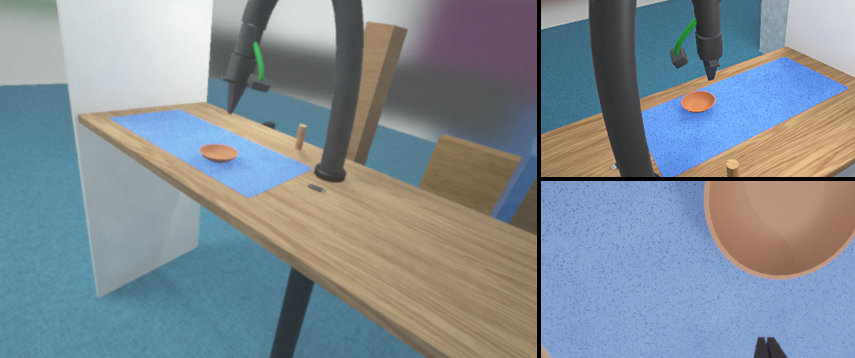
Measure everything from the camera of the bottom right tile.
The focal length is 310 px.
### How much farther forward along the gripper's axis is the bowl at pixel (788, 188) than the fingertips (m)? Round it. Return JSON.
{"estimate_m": 0.12}

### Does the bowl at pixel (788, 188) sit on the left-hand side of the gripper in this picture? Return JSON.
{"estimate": false}

